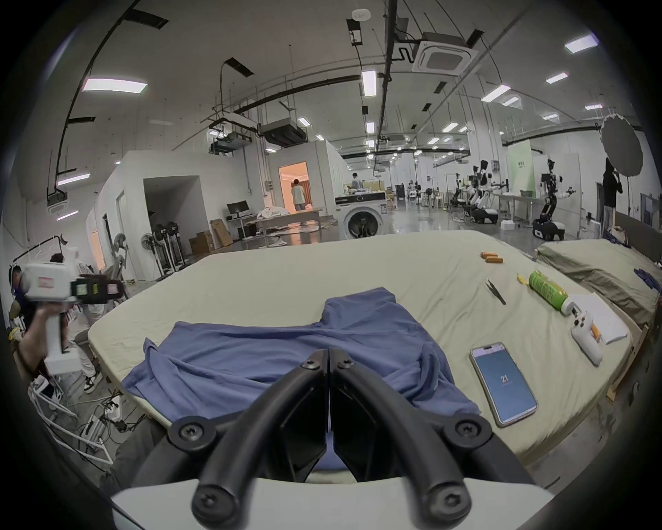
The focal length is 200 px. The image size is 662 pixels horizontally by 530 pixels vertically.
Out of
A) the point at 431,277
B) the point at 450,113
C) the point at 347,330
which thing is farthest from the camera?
the point at 450,113

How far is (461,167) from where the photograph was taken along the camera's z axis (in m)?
6.561

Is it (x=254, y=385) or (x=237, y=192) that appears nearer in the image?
(x=254, y=385)

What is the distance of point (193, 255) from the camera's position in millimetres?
5065

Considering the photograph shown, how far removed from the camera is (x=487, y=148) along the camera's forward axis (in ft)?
14.438

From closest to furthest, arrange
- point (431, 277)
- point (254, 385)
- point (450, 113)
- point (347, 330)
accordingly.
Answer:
point (254, 385) → point (347, 330) → point (431, 277) → point (450, 113)

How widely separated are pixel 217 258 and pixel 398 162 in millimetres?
8363

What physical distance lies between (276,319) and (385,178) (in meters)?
8.604

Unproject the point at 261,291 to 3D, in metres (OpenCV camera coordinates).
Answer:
(-0.243, 0.091, 0.652)

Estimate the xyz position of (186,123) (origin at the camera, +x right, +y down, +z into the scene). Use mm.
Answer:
(-5791, -5641, 4989)

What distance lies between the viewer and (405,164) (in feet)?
24.021

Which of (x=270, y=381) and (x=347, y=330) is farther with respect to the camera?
(x=347, y=330)

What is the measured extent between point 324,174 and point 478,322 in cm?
718.3

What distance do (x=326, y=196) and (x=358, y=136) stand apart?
379.1 centimetres

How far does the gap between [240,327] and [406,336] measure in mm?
380

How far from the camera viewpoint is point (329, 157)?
6.534m

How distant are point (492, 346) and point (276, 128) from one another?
21.783 feet

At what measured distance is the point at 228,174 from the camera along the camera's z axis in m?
5.719

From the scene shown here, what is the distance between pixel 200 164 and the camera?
4537mm

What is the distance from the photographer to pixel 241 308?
550 millimetres

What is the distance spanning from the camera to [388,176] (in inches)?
302.83

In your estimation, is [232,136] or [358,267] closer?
[358,267]

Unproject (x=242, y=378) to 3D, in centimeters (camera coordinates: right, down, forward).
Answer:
(-15.8, 20.0, 28.8)
